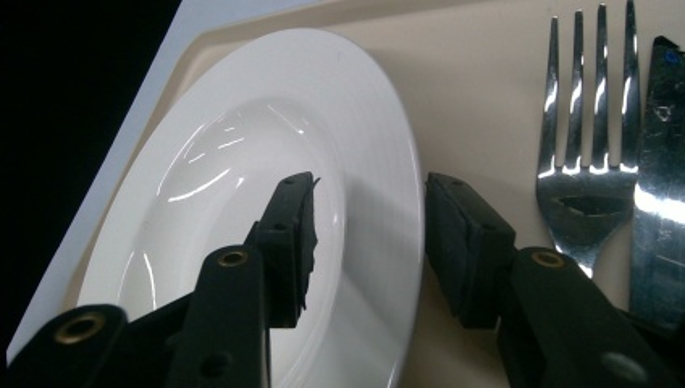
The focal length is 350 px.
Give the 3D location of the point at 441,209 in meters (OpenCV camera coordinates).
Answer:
(0.024, 0.004, 0.086)

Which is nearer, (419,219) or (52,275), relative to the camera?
(419,219)

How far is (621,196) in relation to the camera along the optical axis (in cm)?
8.8

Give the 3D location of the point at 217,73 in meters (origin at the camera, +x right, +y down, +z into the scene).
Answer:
(-0.068, -0.065, 0.190)

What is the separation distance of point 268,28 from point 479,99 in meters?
0.16

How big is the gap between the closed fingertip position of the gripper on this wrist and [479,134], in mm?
47

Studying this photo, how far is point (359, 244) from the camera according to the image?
91mm

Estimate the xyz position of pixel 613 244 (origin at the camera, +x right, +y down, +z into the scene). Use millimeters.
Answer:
(68, 13, 88)

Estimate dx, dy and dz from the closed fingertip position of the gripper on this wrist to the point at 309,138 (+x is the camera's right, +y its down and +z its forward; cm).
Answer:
(-2.3, -3.0, 3.8)

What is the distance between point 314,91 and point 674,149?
103mm

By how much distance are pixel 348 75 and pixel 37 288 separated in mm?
454

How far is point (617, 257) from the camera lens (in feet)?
0.28

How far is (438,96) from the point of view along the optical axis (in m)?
0.14

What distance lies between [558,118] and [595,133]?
0.039 ft

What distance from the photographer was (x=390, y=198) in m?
0.09

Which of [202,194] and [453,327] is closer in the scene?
[453,327]

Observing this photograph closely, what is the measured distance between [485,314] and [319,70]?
9.4 centimetres

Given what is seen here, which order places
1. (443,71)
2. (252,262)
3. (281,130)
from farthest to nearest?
(281,130), (443,71), (252,262)

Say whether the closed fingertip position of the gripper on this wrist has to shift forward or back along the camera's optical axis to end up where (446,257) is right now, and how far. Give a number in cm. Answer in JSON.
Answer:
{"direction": "back", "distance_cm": 2.9}

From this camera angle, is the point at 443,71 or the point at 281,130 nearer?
the point at 443,71

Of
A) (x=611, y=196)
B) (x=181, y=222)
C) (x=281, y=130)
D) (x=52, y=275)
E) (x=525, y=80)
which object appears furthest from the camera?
(x=52, y=275)

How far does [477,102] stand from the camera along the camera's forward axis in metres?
0.12

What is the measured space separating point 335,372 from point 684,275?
83mm

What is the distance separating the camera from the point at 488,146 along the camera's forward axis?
0.383 feet

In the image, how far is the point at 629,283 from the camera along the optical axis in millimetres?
83

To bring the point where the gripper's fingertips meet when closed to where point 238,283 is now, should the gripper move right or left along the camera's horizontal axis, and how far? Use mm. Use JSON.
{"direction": "left", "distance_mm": 27}

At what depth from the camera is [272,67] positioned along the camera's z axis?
0.16 m
